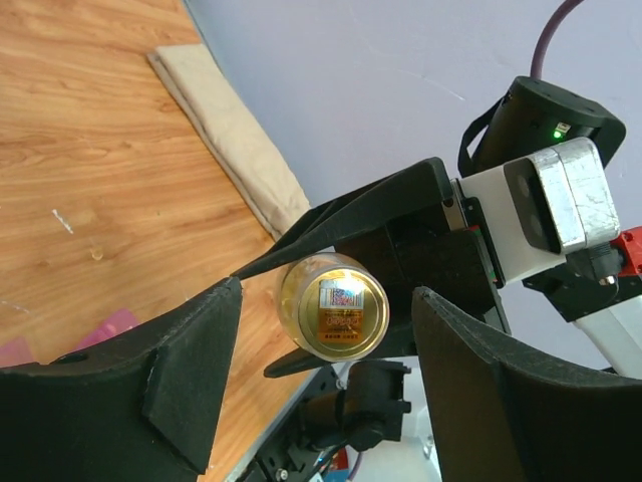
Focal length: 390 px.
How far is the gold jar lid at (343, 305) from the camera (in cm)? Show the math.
True span ≈ 3.8 cm
Edge pixels: (343, 267), (343, 360)
Span in the image = 360 - 267 = 93 px
Depth = focal length · true span / span in the image = 390 · 3.8 / 93 = 15.9 cm
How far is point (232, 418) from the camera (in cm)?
42.6
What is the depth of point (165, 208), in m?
0.466
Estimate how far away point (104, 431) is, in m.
0.061
